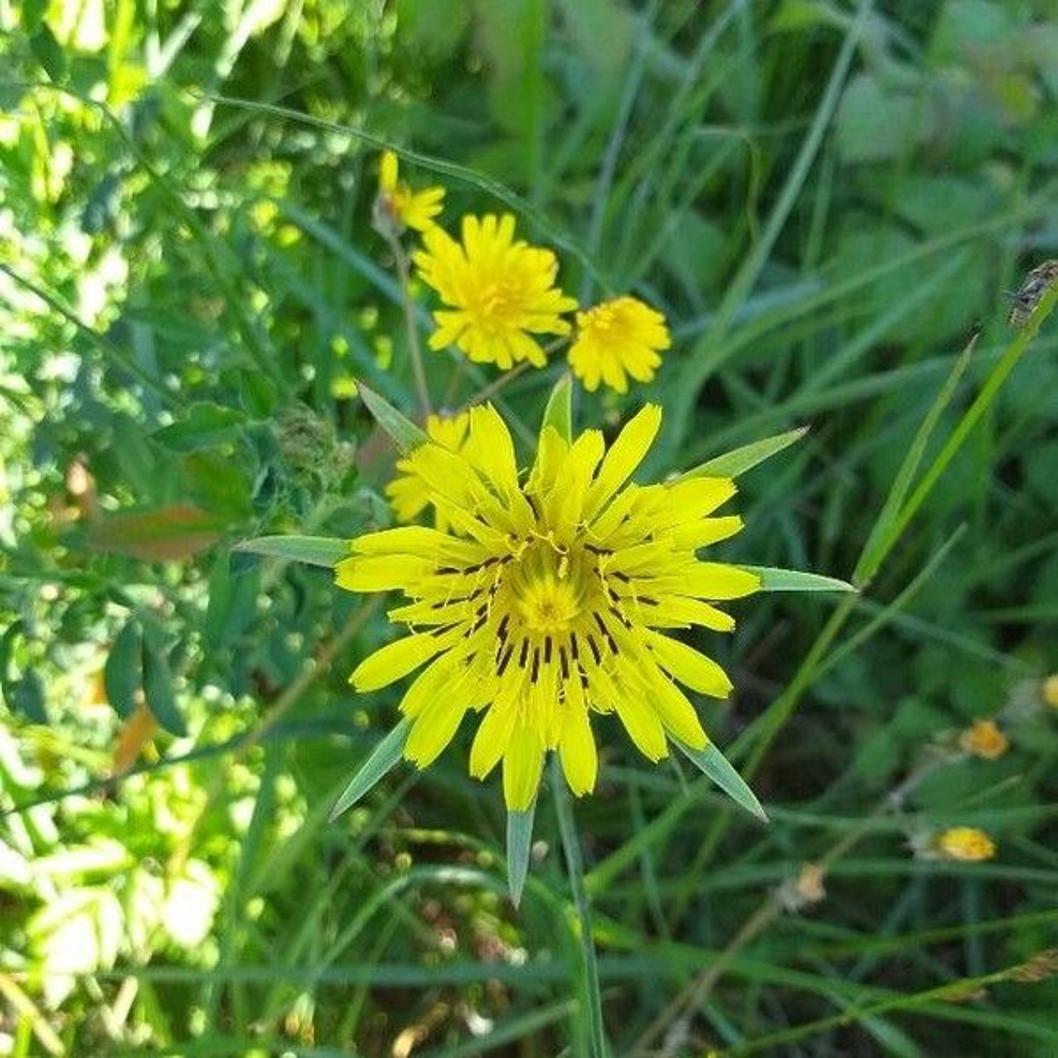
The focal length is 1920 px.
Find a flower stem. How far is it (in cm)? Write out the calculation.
Position in the image: (582, 910)
Endpoints: (554, 755), (603, 1055)
Apparent span = √((603 - 554)² + (1055 - 755)²) = 304 px
True span ≈ 4.2 cm
Depth = focal length × true span / apparent span = 1920 × 4.2 / 304 = 26.5 cm
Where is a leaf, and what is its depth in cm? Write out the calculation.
Position in the image: (157, 533)
Endpoints: (89, 538), (221, 529)
Apparent span = √((221 - 89)² + (538 - 529)²) = 132 px
True span ≈ 2.1 cm
Depth = focal length × true span / apparent span = 1920 × 2.1 / 132 = 30.5 cm
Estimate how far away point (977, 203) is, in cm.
40.9
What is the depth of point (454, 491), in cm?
25.9
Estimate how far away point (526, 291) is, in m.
0.31
